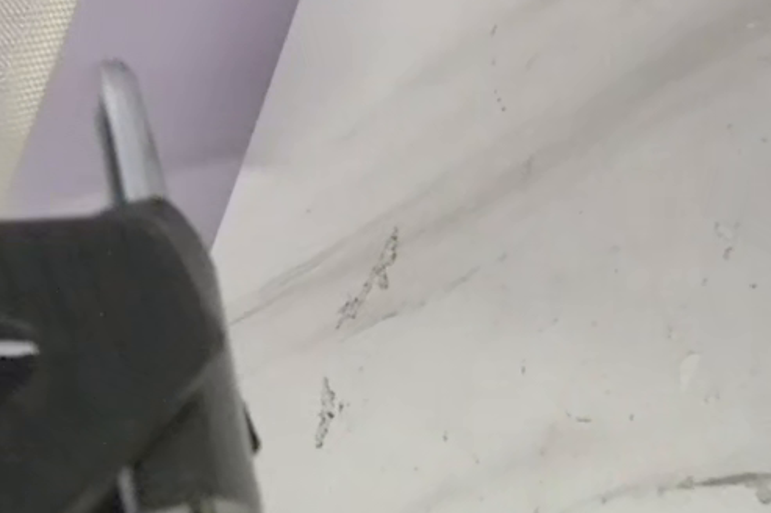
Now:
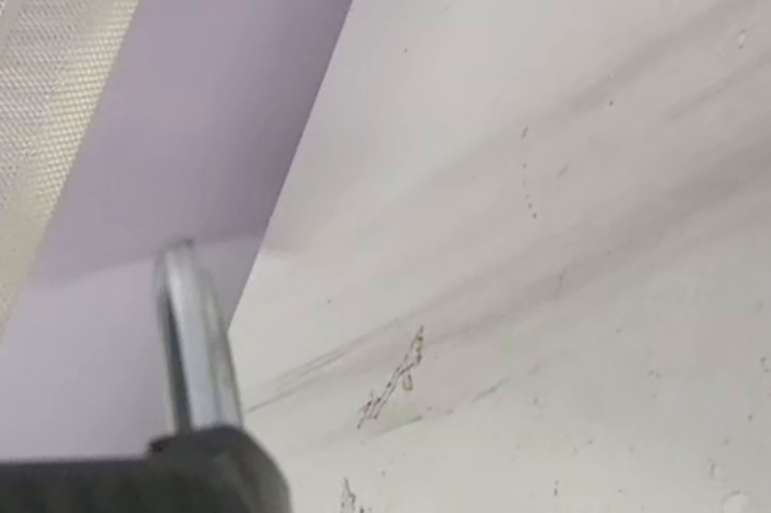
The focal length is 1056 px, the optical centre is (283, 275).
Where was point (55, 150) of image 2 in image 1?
[31, 65]
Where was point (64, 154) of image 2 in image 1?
[40, 68]
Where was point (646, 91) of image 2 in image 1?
out of view
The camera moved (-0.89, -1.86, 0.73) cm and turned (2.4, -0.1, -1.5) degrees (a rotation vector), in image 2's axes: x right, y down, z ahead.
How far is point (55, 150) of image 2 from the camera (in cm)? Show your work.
Same point in image 1: (31, 65)
Lens distortion: small, but non-square pixels can throw off triangulation
Estimated depth ≈ 45.4 cm
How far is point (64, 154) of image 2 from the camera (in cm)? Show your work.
Same point in image 1: (40, 68)
Lens distortion: small, but non-square pixels can throw off triangulation
Estimated depth ≈ 45.8 cm
